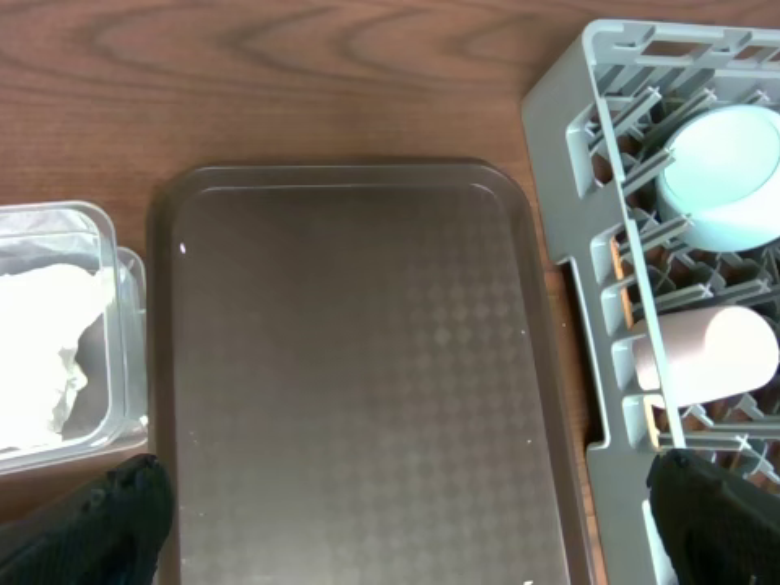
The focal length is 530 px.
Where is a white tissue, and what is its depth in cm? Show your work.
Pixel: (39, 306)
Endpoints: (22, 447), (37, 271)
Apparent span = sqrt((37 - 22)**2 + (447 - 271)**2) = 177 px
Physical span ~ 10.7 cm
Depth = focal length * physical span / apparent span = 530 * 10.7 / 177 = 32.0 cm
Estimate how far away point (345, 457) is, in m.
0.38
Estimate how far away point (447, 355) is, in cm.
41.4
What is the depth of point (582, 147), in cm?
41.3
